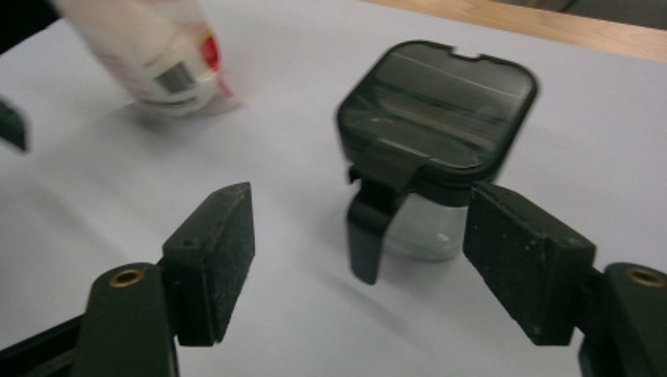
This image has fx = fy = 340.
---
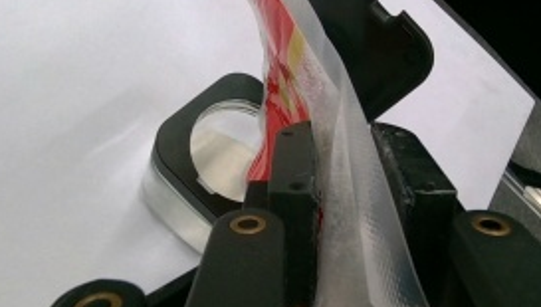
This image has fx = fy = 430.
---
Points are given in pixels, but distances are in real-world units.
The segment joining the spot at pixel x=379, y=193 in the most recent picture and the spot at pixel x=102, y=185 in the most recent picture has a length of 8.9 in.
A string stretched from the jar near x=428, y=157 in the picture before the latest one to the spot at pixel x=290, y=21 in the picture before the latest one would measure 11.6 in.
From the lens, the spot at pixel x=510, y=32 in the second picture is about 41.1 in away.
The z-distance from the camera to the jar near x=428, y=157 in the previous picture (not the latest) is 5.2 in.
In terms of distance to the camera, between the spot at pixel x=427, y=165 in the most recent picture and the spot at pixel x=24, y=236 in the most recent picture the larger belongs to the spot at pixel x=24, y=236 in the most recent picture.
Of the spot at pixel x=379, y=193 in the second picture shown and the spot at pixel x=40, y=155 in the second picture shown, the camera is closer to the spot at pixel x=379, y=193 in the second picture shown.
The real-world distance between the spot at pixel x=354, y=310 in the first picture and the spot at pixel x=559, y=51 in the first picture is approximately 10.3 in.
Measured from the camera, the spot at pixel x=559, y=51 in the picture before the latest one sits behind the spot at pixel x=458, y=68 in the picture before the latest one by 4.8 in.
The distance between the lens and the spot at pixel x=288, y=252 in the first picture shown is 8.3 in.
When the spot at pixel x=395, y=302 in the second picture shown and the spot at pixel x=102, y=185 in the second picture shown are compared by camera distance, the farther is the spot at pixel x=102, y=185 in the second picture shown.
